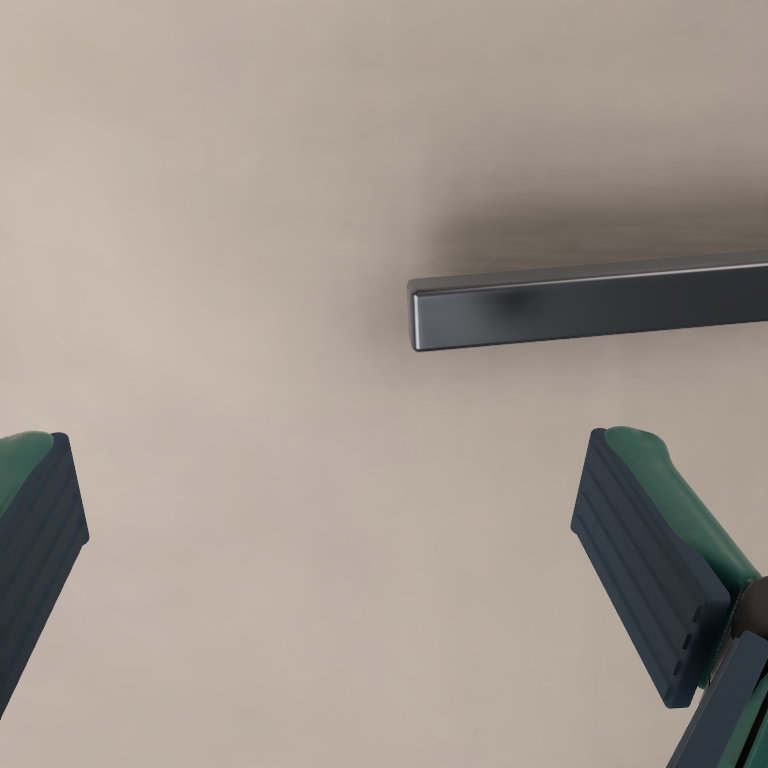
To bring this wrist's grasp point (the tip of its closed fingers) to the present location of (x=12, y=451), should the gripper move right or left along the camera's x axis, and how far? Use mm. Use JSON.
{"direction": "left", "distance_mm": 53}

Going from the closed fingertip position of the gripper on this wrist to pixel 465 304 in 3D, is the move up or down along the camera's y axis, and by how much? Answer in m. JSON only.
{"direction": "up", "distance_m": 0.039}

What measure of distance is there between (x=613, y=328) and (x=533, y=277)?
0.026m

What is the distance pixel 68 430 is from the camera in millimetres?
214

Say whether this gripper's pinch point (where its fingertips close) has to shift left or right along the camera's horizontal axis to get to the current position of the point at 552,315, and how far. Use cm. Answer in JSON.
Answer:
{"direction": "right", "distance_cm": 5.2}

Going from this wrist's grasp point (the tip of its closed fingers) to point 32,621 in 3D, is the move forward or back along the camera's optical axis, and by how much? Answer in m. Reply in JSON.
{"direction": "back", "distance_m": 0.025}

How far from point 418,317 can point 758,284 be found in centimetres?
8.8

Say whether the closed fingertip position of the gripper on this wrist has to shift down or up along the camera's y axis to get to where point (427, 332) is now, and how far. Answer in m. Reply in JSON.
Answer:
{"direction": "up", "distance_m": 0.032}

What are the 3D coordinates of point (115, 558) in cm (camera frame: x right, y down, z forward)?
(-9.3, 6.1, 24.0)

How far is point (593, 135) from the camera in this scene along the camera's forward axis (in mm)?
184

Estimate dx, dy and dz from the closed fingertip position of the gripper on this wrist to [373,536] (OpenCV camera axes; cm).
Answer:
(0.5, 3.5, 11.0)

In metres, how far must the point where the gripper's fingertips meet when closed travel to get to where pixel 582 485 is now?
0.048

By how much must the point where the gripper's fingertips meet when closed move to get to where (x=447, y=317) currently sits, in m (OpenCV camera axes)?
(0.025, -0.035, 0.040)

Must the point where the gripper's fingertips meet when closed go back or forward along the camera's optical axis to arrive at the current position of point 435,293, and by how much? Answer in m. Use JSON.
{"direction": "forward", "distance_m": 0.037}

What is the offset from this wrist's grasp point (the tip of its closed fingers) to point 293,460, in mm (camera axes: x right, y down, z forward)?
(-21, 6, 91)

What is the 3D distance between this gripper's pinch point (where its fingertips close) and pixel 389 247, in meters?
0.083

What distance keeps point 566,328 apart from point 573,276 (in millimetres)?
14

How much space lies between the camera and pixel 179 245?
0.189 meters

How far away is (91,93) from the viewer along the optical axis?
16.9 cm

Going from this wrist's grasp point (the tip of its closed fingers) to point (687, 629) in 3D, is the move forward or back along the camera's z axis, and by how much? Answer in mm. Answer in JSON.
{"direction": "back", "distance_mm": 35}
